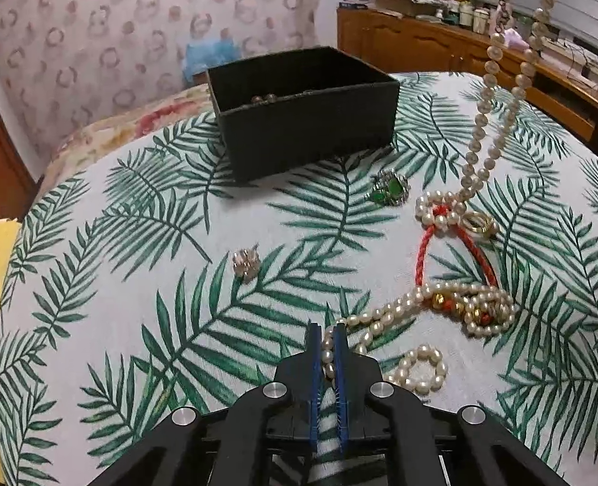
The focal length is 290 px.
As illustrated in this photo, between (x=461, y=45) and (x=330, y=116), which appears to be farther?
(x=461, y=45)

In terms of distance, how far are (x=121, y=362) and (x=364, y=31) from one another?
85.99 inches

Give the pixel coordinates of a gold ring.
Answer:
(481, 223)

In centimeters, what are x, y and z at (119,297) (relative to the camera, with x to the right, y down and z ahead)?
(-11.0, 3.1, 15.2)

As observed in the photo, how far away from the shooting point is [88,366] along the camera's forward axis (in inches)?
4.90

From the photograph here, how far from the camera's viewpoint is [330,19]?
1.759m

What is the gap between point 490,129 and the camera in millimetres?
246

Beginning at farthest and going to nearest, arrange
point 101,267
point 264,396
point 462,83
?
point 462,83 > point 101,267 > point 264,396

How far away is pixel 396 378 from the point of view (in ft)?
0.364

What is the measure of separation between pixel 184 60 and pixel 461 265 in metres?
2.109

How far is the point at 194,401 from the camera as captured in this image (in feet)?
0.373

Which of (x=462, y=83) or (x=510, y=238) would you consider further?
(x=462, y=83)

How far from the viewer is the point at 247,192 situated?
0.649 feet

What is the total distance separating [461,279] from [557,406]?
0.092 metres

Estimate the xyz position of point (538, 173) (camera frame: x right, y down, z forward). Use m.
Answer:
(0.217, -0.069, 0.199)

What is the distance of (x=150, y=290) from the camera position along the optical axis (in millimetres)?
154

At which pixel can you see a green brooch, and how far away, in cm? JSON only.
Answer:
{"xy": [390, 190], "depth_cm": 18.1}

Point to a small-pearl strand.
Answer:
[404,312]

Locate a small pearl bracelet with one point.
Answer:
[419, 369]

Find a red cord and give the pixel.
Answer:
[424, 249]

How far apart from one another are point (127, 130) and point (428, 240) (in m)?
1.209

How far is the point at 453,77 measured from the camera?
34.3cm

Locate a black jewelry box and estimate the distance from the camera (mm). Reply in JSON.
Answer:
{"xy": [304, 111], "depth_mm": 176}
